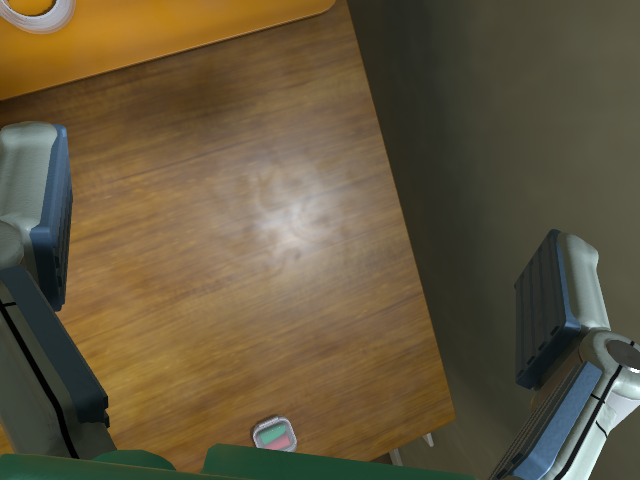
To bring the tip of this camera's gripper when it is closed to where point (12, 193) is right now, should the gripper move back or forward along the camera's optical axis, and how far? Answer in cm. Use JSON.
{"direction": "back", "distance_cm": 4.0}

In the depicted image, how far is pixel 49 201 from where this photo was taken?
88 millimetres

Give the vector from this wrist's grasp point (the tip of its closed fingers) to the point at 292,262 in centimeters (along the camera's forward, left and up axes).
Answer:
(27.8, 2.3, -2.7)

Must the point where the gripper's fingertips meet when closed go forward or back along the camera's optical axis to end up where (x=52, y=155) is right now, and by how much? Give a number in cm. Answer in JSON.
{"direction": "back", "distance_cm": 2.7}

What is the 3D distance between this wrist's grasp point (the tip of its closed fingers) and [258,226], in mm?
270

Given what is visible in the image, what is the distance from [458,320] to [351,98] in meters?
0.331

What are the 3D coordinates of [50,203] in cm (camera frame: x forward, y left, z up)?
(8.8, 5.1, 0.7)

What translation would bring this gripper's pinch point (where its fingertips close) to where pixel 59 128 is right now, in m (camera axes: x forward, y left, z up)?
(-0.017, 0.061, 0.019)

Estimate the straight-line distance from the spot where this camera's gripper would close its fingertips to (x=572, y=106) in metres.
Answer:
0.250

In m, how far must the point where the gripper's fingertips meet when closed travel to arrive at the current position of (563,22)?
0.250

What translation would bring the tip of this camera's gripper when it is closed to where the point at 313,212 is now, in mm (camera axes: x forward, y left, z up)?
(275, 5, 17)

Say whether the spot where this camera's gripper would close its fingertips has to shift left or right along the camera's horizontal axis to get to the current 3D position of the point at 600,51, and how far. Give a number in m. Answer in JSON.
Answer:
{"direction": "right", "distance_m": 0.162}

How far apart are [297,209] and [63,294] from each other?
0.308 meters

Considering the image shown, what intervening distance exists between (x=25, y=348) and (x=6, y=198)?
0.036 meters

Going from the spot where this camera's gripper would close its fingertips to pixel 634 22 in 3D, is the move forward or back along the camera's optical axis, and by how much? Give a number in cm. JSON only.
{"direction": "forward", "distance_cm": 11.4}

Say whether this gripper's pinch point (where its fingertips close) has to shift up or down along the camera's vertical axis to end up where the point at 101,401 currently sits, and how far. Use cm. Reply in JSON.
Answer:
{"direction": "down", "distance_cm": 2.9}

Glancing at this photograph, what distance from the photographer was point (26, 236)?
8.2 centimetres

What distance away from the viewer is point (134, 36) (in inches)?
13.18

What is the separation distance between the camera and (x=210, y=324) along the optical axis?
39.6 centimetres

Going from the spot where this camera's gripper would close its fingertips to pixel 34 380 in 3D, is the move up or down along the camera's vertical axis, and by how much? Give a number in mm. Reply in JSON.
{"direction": "down", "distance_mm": 25}
